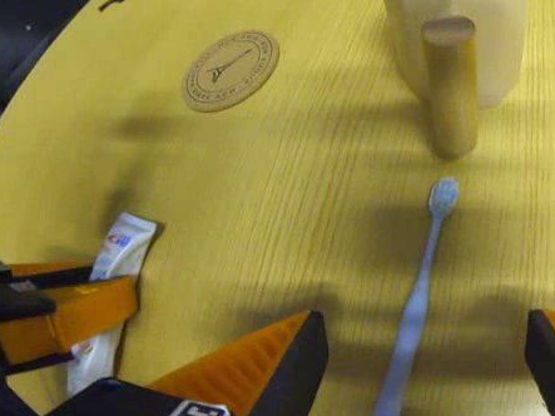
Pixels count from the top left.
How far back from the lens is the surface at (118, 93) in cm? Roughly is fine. ~40 cm
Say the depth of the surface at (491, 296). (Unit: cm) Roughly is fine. ~18 cm
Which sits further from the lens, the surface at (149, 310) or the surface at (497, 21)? the surface at (149, 310)
